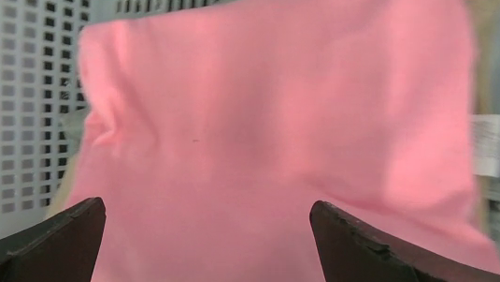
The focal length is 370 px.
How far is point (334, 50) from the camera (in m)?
0.199
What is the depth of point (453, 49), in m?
0.182
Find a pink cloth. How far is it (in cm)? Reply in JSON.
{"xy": [243, 111], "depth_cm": 21.8}
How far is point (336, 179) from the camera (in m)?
0.192
